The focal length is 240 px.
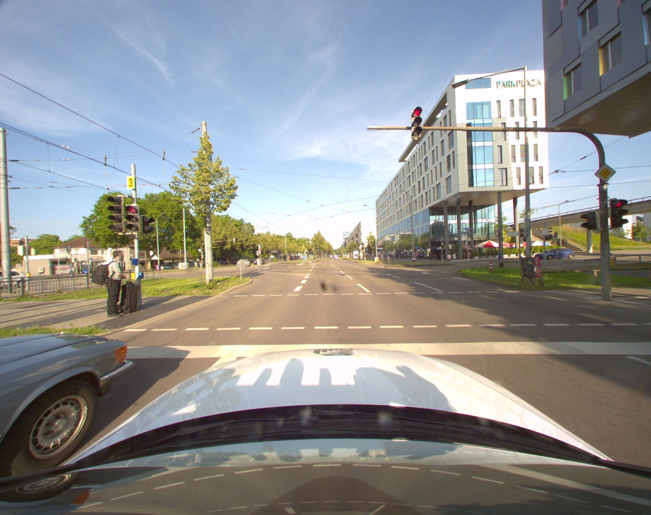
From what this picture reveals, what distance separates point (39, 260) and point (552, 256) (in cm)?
9523

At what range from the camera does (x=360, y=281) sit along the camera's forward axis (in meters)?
13.5

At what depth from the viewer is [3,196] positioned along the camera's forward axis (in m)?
13.4

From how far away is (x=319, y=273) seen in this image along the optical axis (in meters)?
20.3

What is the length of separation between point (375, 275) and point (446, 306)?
32.8 ft

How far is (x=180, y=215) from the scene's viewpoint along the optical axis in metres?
51.1

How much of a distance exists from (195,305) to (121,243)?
5567 cm

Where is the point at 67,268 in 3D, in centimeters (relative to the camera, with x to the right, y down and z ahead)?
(-6080, 285, 5639)

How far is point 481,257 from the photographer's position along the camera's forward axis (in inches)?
1619

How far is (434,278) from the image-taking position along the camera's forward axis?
46.1 feet

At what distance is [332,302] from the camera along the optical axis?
786 centimetres

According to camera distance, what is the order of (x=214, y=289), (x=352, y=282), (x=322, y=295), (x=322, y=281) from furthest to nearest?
(x=322, y=281), (x=352, y=282), (x=214, y=289), (x=322, y=295)

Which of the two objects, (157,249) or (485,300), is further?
(157,249)

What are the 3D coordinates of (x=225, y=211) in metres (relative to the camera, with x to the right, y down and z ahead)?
(-4.88, -2.07, 11.36)

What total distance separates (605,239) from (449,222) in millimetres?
36271

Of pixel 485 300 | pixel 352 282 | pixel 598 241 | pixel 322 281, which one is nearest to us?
pixel 485 300

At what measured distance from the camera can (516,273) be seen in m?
14.4

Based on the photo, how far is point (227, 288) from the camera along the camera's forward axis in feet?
37.1

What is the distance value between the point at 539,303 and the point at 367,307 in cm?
522

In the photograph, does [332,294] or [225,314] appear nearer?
[225,314]

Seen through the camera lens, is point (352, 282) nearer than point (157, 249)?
Yes

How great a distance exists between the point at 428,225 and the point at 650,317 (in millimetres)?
47434

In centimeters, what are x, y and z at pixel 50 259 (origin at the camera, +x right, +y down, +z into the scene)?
(-6124, 77, 5338)
